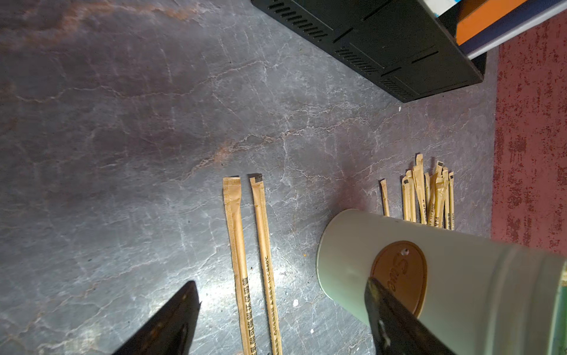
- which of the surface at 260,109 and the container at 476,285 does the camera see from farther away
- The surface at 260,109
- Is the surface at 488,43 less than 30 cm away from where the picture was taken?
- Yes
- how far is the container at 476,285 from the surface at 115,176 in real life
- 23.5 cm
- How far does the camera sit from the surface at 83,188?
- 12.3 cm
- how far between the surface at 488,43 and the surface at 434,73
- 4.6 cm
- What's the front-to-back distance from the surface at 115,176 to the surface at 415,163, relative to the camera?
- 19.6 cm
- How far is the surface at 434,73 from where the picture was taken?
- 22.5 cm
